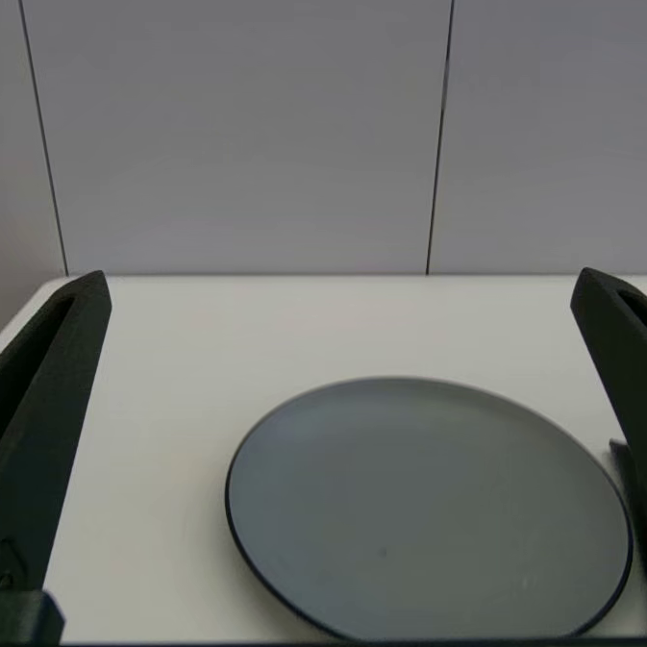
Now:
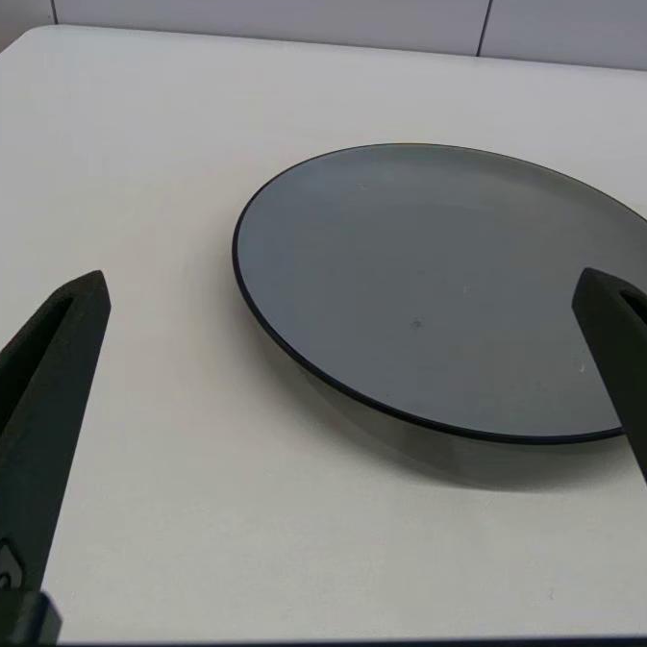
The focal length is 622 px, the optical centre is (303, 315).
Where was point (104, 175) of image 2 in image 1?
[114, 421]
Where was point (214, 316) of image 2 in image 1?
[211, 554]
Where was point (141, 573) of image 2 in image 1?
out of view
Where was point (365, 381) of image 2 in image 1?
[340, 609]
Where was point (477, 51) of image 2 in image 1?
[426, 269]
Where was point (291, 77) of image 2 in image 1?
[270, 309]
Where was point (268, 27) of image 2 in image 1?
[248, 264]
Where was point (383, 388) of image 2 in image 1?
[355, 616]
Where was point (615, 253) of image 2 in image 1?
[546, 465]
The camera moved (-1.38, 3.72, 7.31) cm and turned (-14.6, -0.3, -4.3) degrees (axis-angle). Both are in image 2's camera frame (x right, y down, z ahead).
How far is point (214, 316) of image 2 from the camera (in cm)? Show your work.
Same point in image 1: (211, 554)
Lens distortion: small
With the camera's turn undone = (211, 554) rotated by (14.6, 0.3, 4.3) degrees = (209, 378)
Parallax in y = 378 − 316 = 62 px
Pixels from centre = 378 − 315 = 63 px
Depth = (focal length × move down − pixels from centre × move ahead) ÷ parallax = (622 × 3.72 − 63 × 7.31) ÷ 62 = (2313.84 − 460.53) ÷ 62 = 1853.31 ÷ 62 = 29.9 cm
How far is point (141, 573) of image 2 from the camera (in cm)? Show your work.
Same point in image 1: out of view, so can't triangulate
Estimated depth ≈ 19.6 cm
